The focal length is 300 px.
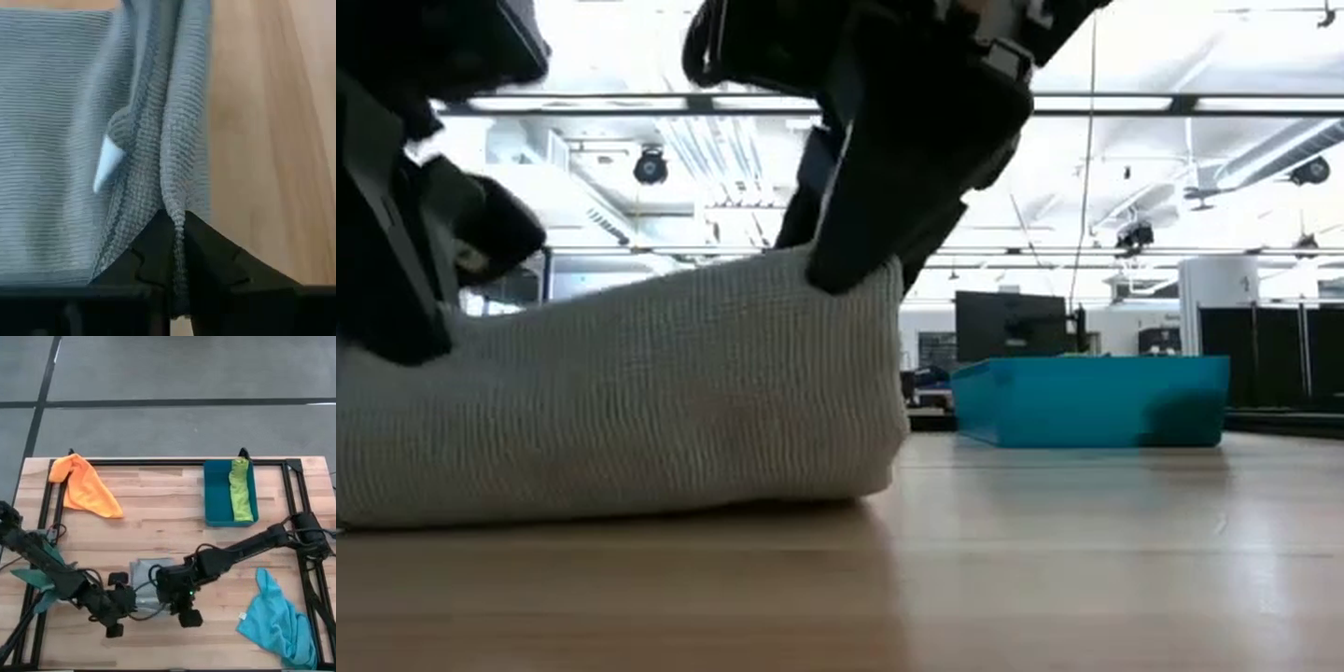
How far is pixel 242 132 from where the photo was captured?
169 mm

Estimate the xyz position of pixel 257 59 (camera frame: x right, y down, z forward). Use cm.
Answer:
(5.3, -6.6, 18.7)

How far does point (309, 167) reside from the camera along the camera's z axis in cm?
17.2

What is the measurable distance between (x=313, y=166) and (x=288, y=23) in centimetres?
9.7

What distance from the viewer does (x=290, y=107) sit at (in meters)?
0.18

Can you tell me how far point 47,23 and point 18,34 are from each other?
0.01 meters

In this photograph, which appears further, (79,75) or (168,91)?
(79,75)

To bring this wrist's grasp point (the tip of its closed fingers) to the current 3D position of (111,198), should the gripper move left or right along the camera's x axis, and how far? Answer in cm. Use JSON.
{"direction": "left", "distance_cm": 2.4}

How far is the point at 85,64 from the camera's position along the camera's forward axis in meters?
0.15

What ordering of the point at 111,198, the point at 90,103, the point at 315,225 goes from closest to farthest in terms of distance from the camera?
the point at 111,198
the point at 90,103
the point at 315,225

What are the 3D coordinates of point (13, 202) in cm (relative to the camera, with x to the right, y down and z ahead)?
(-6.5, 1.4, 12.2)

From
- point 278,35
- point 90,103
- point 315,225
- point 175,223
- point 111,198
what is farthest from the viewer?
point 278,35

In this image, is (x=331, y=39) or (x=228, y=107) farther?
(x=331, y=39)

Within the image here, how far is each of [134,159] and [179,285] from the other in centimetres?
4.5

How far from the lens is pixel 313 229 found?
0.530 feet

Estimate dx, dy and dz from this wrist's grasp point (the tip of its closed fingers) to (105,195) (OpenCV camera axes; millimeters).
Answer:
(-28, -9, 11)

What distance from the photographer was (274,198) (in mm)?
162

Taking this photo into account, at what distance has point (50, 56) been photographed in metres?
0.14

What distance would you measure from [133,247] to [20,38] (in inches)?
4.92

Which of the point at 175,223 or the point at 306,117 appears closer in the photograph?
the point at 175,223

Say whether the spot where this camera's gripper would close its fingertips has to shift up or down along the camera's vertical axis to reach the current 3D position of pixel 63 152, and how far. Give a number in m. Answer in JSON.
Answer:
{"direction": "up", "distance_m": 0.027}

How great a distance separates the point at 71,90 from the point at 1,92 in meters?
0.03

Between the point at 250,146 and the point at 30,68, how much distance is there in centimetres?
12.0

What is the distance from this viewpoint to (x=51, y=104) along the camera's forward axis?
139mm

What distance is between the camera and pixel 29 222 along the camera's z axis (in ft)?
0.40

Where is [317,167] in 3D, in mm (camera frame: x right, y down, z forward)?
(82, 0, 173)

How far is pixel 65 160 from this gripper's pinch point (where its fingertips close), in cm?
5.8
